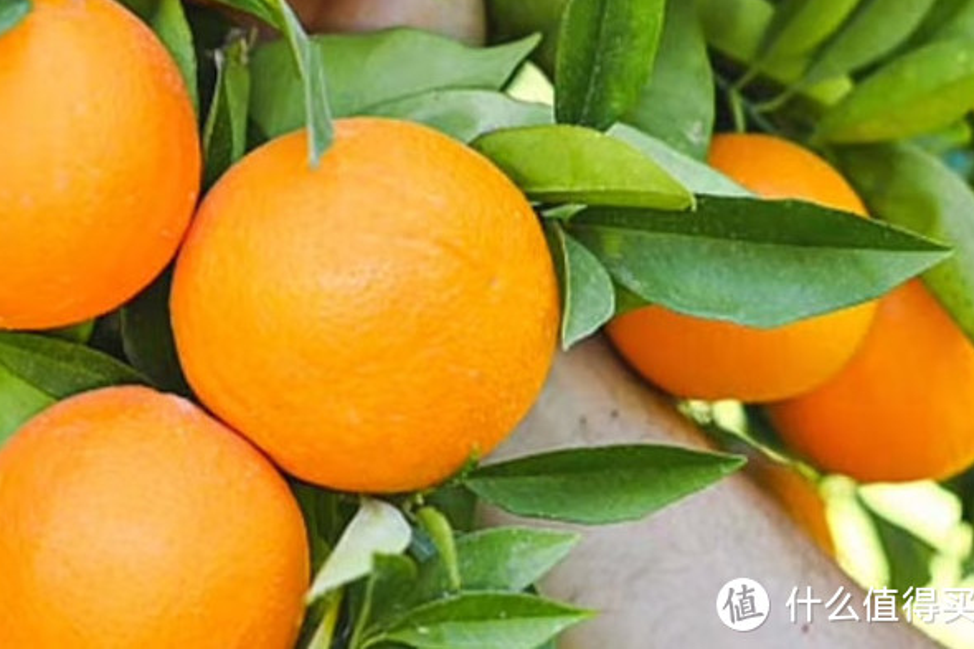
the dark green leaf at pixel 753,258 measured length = 7.7 cm
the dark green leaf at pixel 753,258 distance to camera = 72.6 cm
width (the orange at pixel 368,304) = 7.5 cm
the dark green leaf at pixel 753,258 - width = 2.6 cm
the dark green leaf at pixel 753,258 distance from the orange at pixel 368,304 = 9.1 cm
